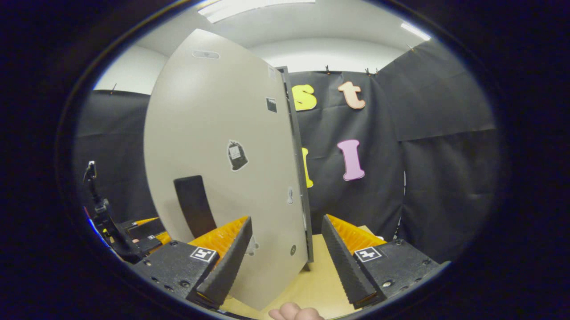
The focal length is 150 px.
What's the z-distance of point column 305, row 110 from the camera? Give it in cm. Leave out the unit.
90.1
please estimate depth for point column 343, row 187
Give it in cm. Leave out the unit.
83.1
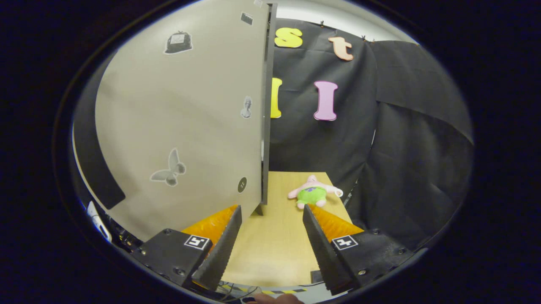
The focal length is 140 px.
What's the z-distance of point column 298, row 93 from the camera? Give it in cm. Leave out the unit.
70.3
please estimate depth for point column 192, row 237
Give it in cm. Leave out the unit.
6.9
